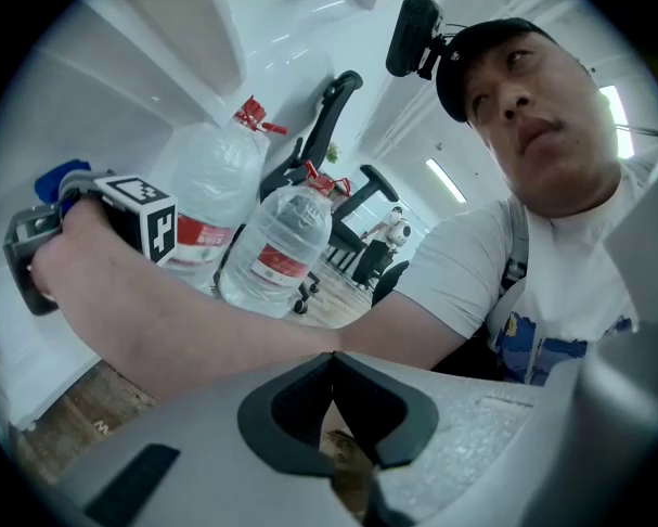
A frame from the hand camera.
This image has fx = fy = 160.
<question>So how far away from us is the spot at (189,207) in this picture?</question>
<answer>9.3 in</answer>
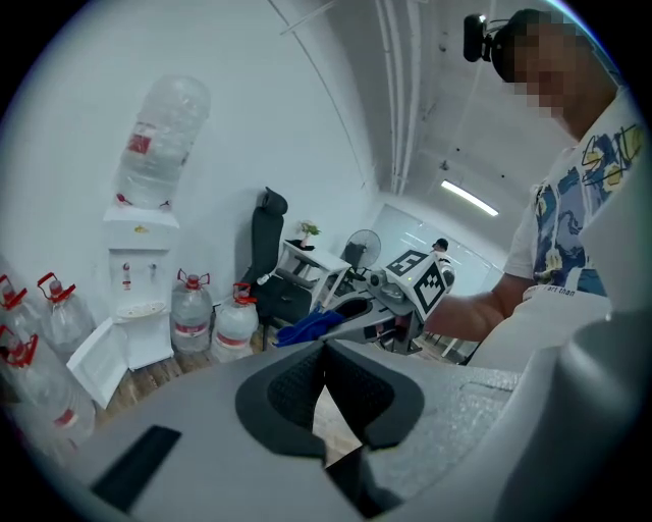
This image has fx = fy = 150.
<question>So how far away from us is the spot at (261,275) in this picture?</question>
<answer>46.4 in</answer>
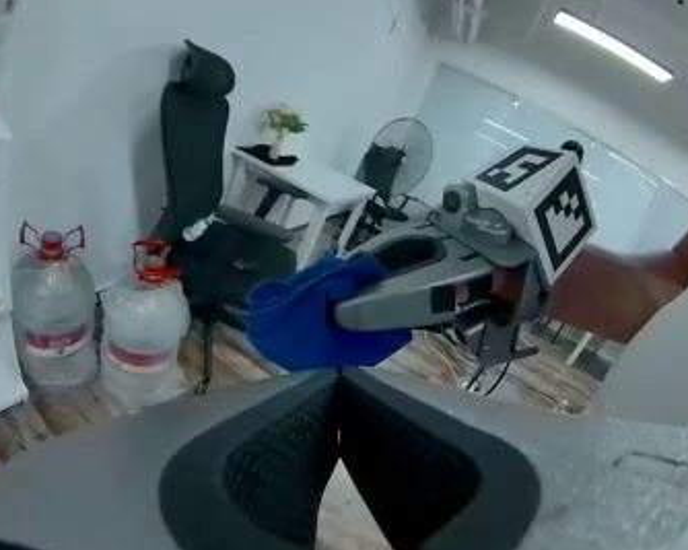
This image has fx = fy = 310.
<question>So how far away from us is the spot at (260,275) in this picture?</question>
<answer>45.9 in</answer>
